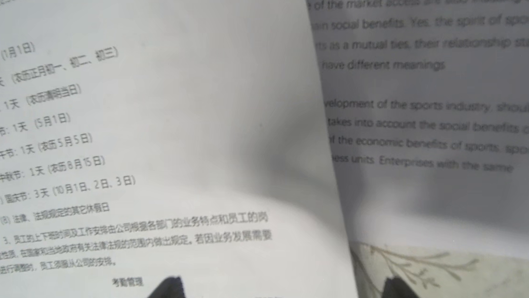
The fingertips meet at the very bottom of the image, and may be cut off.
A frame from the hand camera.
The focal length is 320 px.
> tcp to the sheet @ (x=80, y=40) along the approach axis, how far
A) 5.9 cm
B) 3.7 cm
A
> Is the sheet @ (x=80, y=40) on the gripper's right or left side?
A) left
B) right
A
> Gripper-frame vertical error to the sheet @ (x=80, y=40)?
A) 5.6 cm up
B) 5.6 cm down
A
